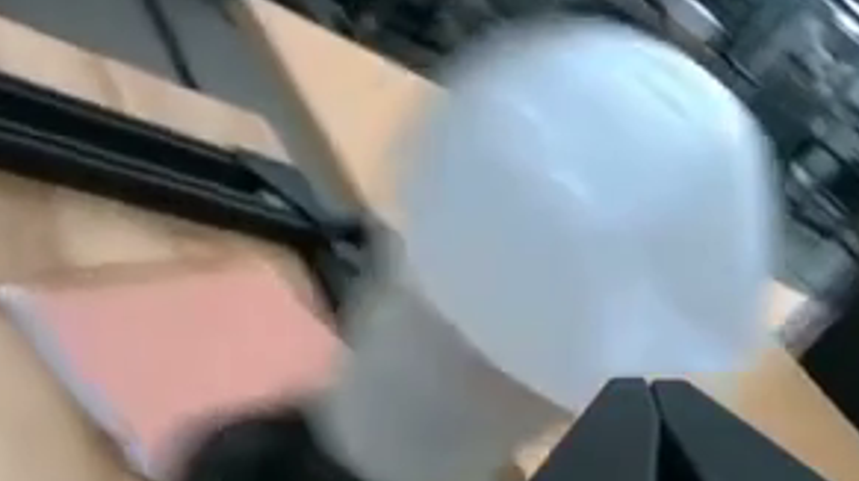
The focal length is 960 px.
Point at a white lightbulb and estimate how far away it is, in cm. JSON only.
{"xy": [580, 270], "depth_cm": 12.5}
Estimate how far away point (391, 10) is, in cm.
379.6
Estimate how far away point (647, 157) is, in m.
0.129
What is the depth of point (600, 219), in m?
0.126
